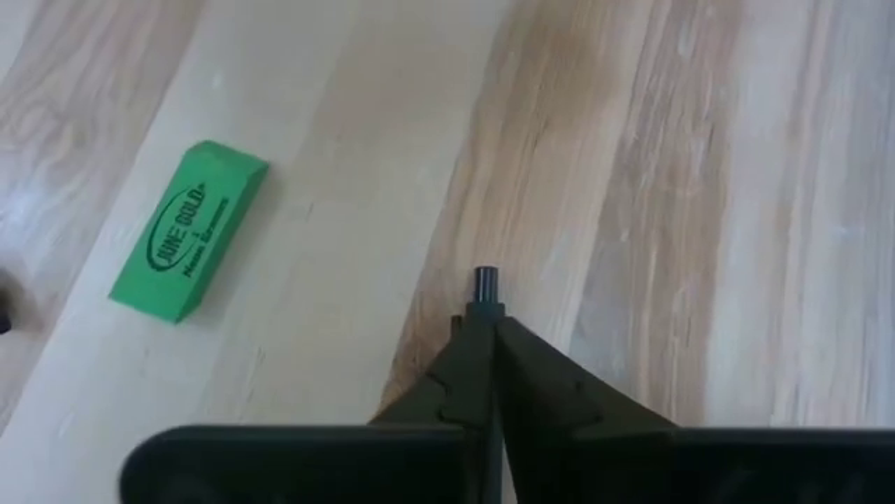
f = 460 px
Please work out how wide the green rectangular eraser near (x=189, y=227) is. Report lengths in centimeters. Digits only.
2.1
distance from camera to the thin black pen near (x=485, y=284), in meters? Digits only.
0.121
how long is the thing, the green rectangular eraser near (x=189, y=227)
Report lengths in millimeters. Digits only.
48
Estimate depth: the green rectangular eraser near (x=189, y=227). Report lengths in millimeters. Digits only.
118
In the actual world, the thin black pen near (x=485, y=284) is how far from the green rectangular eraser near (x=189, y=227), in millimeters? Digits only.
79
